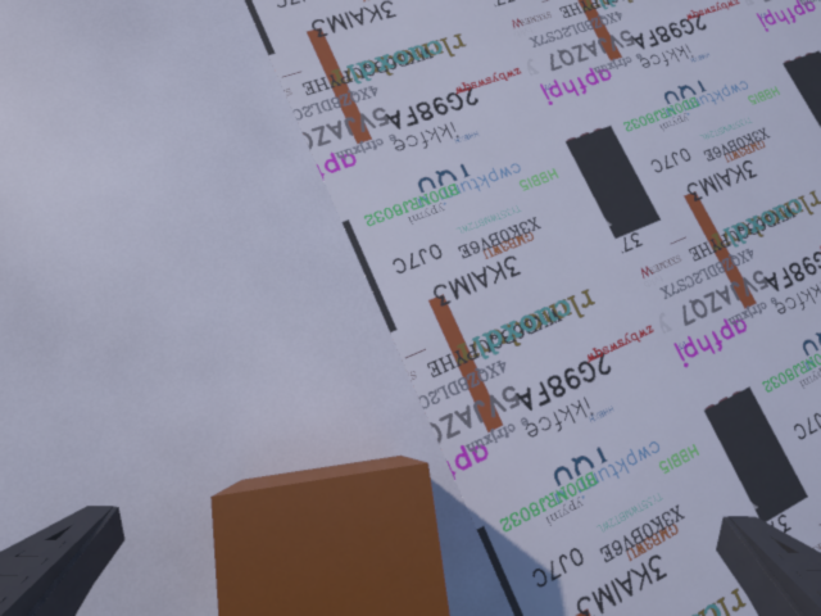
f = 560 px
For the tool tip to get to the sheet of paper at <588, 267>, move it 4.8 centimetres to the right, 2.8 centimetres up and 7.5 centimetres forward.
For the fingers to line up with the surface at <801, 501>, the hand should shift 10.6 centimetres to the right.
With respect to the fingers, the block is located on the left.
The side of the gripper that the surface at <559, 245> is on is the right.
